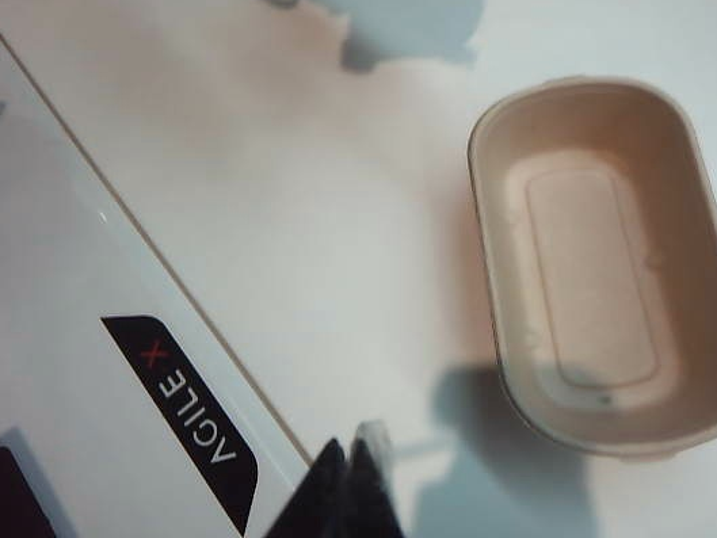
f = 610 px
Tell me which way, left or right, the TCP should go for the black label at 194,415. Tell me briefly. Should be left.
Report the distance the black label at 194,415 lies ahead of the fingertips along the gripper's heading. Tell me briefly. 16.7 cm in the pointing direction.
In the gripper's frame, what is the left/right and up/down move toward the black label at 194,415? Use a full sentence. It's 11.3 cm to the left and 19.2 cm down in the gripper's frame.
